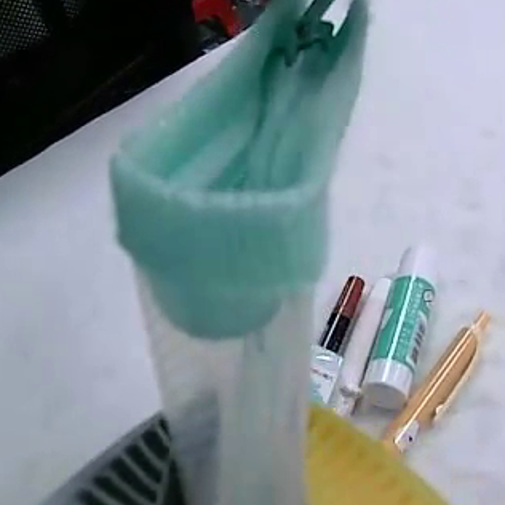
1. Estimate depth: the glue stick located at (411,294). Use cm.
33 centimetres
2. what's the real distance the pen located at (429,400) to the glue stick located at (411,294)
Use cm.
5 centimetres
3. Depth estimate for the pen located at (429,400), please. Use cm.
30 centimetres
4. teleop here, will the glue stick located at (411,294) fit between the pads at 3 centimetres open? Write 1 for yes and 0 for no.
1
